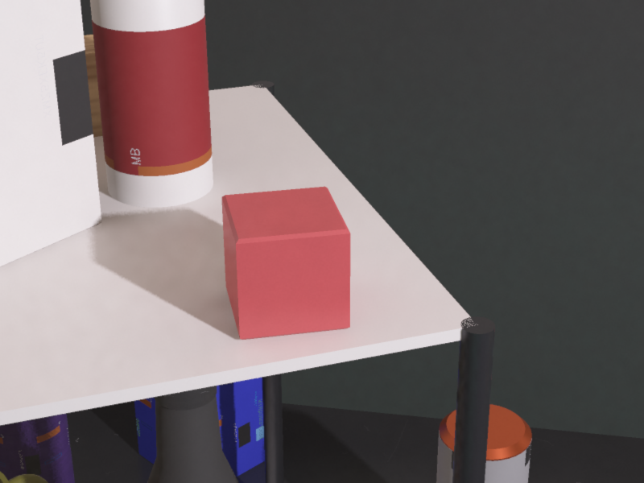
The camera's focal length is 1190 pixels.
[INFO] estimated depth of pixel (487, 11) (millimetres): 1100
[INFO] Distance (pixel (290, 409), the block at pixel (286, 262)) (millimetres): 537
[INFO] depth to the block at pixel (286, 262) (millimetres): 413
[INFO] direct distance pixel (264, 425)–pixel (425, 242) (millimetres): 478
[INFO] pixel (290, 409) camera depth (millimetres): 935
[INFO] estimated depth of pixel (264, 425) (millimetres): 776
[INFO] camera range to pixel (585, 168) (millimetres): 1150
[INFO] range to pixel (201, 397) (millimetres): 551
